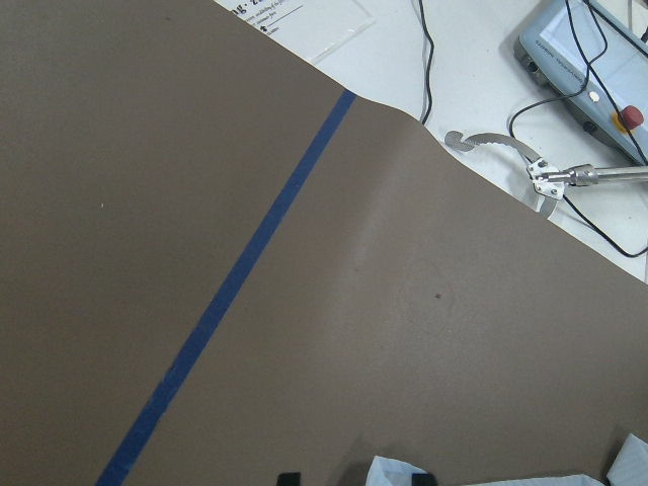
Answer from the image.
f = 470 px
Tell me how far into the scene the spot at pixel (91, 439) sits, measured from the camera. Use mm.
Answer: Roughly 217 millimeters
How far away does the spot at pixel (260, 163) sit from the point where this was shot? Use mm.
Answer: Roughly 306 millimeters
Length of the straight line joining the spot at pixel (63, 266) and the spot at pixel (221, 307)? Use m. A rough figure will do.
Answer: Roughly 0.08 meters
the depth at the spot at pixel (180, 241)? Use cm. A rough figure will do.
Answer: Roughly 27 centimeters
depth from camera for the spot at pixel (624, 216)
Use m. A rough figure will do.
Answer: Roughly 0.58 meters
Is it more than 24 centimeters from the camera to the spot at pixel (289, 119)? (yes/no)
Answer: Yes
